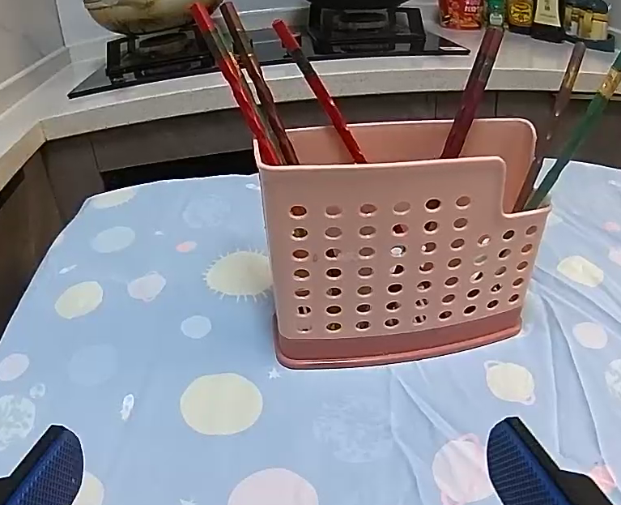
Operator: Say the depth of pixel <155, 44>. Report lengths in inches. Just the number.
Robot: 38.2
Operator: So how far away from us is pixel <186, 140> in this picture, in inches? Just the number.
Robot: 31.7
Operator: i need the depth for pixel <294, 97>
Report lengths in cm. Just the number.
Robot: 78.1
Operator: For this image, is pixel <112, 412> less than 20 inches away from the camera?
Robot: yep
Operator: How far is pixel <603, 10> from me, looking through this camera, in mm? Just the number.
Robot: 989
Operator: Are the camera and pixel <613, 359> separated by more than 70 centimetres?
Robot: nope
